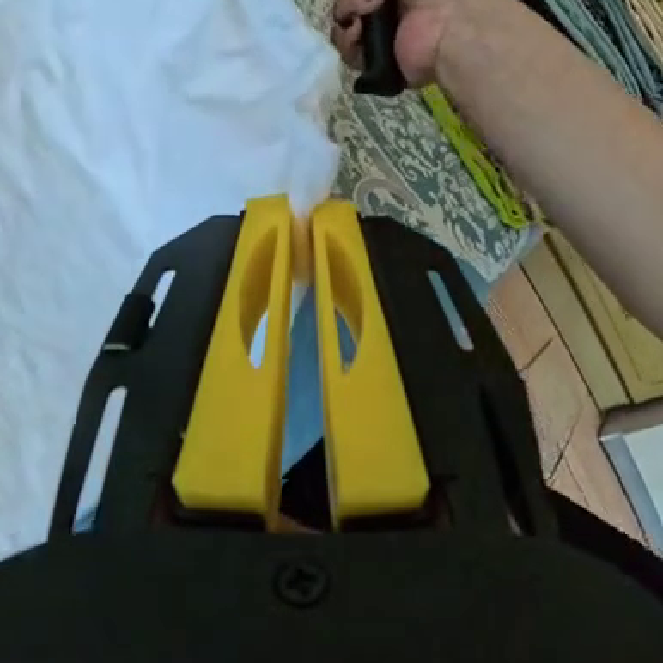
the surface at [648, 497] / the surface at [121, 267] distance:
2192 mm
nearer of the surface at [217, 419] and the surface at [81, 316]:
the surface at [217, 419]
estimated 3D distance, the surface at [81, 316] to the surface at [629, 442]:
2015 mm
the surface at [622, 64] farther than the surface at [121, 267] by:
461 mm
distance between the surface at [457, 196] and the surface at [622, 64]:
579 mm
the surface at [457, 196] depth value:
562 mm
